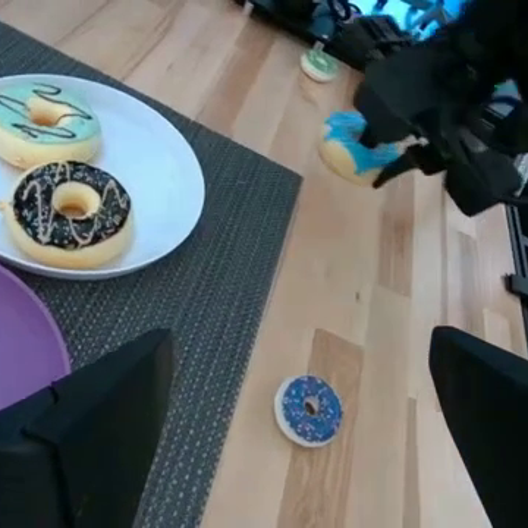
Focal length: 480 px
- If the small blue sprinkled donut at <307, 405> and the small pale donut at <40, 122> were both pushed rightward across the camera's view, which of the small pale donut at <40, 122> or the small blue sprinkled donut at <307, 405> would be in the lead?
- the small blue sprinkled donut
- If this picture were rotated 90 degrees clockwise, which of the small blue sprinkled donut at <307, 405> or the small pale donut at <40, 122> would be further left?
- the small blue sprinkled donut
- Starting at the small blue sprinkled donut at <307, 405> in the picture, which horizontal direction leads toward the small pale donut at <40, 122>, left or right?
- left
